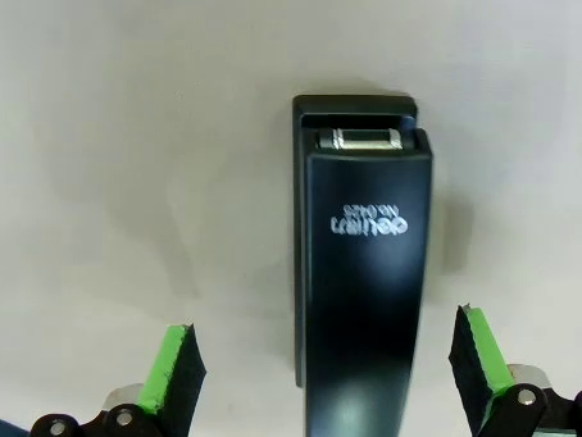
### Work out whether the point at (x=99, y=21) or the point at (x=33, y=209) is the more distant one.
The point at (x=33, y=209)

### Work out whether the point at (x=341, y=153) or the point at (x=76, y=185) is the more distant one.
The point at (x=76, y=185)

### Work out whether the point at (x=387, y=356) or the point at (x=99, y=209) is the more distant one.
The point at (x=99, y=209)

### how far away is the point at (x=251, y=246) from the camera in this shot
A rough figure will do.
0.15 meters

